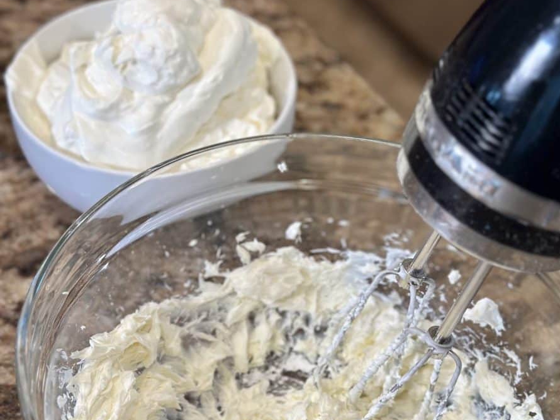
### Report the point-to-point distance between the whipped cream cheese at (153, 75) and the white bowl rim at (112, 170).
A. 5.2 centimeters
B. 9.6 centimeters
C. 18.0 centimeters
A.

